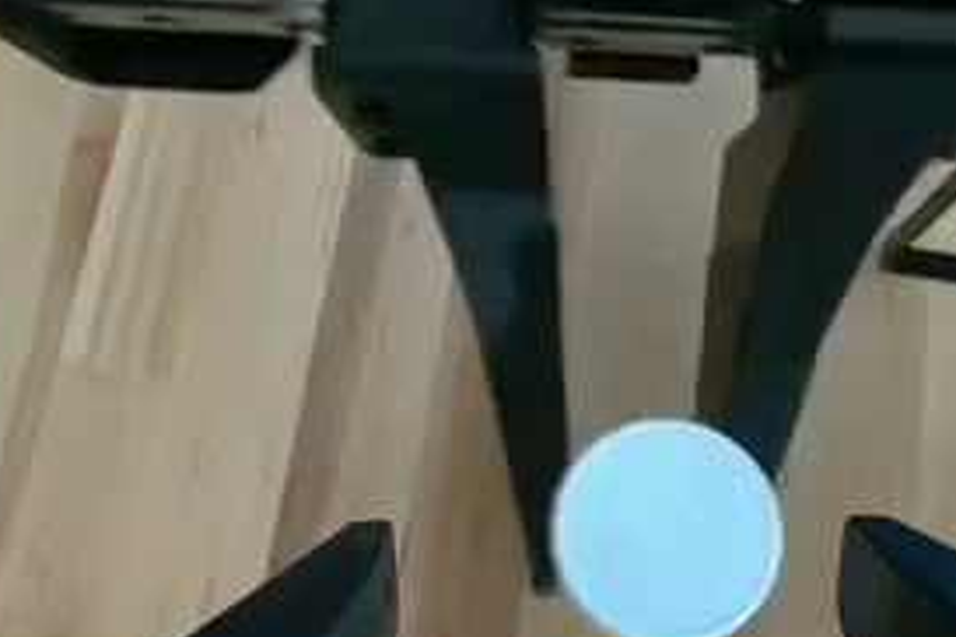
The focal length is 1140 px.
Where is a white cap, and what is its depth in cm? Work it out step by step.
Location: (667, 505)
Edges: (551, 537), (779, 537)
Span in the image = 779 − 551 = 228 px
Real span ≈ 2.6 cm
Depth = focal length × real span ÷ span in the image = 1140 × 2.6 ÷ 228 = 13.0 cm
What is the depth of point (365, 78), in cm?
14.8
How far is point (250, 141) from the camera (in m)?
0.426
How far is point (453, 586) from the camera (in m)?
0.392
